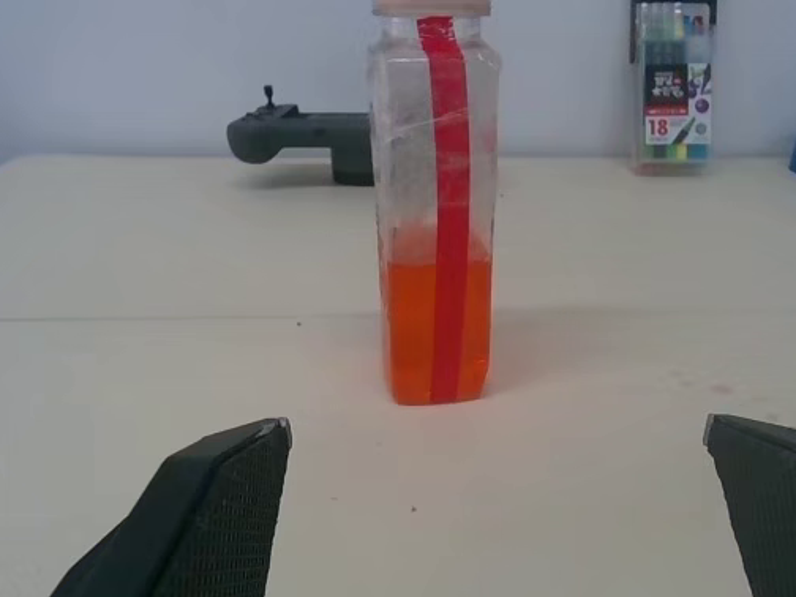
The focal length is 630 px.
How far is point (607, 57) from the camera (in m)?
0.63
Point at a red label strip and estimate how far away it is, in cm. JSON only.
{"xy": [450, 98], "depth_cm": 20.7}
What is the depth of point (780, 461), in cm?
8.3
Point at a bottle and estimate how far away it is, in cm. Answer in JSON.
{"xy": [433, 67], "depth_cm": 20.3}
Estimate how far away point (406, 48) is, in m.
0.20
